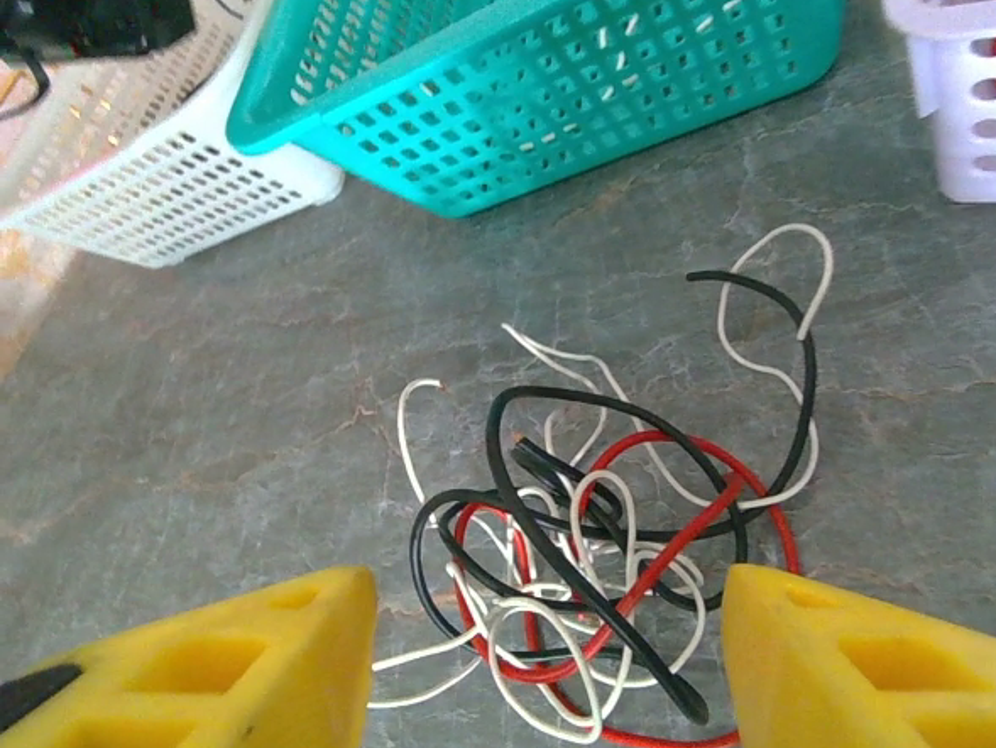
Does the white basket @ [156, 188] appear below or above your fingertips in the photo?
Above
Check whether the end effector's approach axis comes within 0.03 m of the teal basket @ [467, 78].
Nope
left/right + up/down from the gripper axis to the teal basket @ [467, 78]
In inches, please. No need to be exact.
1 in left, then 2 in up
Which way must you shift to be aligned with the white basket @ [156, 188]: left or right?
Left
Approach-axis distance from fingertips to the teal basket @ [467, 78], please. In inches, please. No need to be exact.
Roughly 7 in
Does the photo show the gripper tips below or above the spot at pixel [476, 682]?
Above
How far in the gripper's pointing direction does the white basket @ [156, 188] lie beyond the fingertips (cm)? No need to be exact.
Roughly 30 cm
